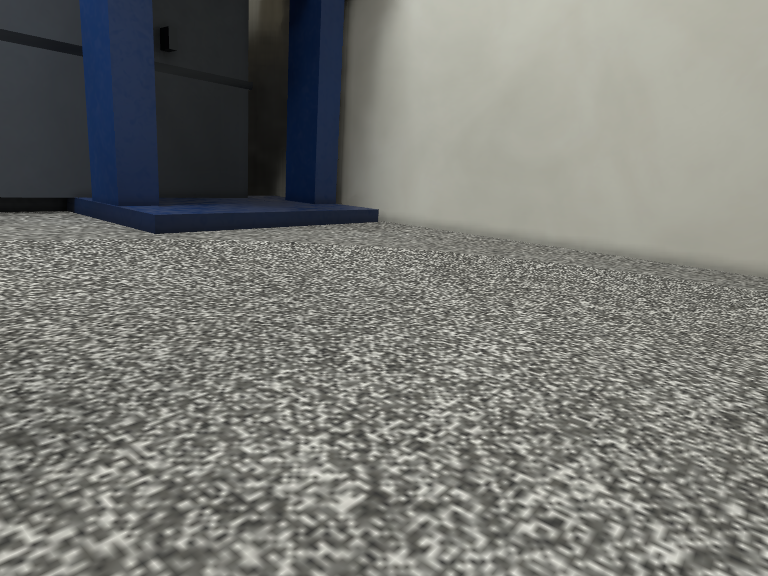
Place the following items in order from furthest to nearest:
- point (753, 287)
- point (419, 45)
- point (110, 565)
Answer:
point (419, 45), point (753, 287), point (110, 565)

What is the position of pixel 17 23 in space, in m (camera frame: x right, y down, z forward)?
(-1.031, -0.744, 1.411)

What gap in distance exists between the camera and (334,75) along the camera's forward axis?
77.44 inches

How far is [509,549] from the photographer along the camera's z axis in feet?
0.913

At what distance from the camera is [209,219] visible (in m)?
1.415

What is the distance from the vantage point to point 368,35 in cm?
195.6

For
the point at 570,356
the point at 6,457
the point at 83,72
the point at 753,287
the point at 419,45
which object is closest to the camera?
the point at 6,457

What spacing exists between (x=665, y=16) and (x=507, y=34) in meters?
0.456

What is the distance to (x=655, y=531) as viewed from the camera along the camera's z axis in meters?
0.301

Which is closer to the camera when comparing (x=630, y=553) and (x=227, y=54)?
(x=630, y=553)

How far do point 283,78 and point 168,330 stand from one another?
1.990 metres

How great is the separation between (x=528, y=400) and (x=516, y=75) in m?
1.413

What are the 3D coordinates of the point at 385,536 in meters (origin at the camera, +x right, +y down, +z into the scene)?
(0.001, 0.140, 0.282)

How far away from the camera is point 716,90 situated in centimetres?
128.3

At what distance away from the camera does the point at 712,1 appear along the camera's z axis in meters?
1.263

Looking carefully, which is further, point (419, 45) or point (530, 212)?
point (419, 45)

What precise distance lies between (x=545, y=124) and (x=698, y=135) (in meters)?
0.422

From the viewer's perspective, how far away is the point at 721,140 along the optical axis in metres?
1.290

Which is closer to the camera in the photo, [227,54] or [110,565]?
[110,565]

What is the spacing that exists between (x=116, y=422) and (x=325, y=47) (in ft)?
6.010

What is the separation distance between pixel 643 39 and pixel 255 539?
157.3 cm

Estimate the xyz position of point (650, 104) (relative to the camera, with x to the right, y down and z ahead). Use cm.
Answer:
(73.4, -50.5, 138.0)

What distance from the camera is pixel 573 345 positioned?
636 millimetres
